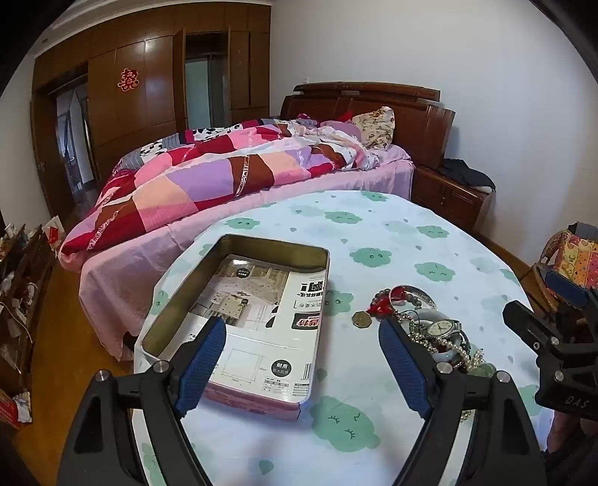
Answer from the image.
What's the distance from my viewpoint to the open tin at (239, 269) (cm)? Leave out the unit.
31.2

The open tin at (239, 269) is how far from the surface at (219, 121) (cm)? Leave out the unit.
361.7

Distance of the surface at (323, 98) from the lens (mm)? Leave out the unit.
1977

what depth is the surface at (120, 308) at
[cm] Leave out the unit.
63.2

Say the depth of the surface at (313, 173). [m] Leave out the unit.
1.052

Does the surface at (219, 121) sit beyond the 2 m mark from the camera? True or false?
true

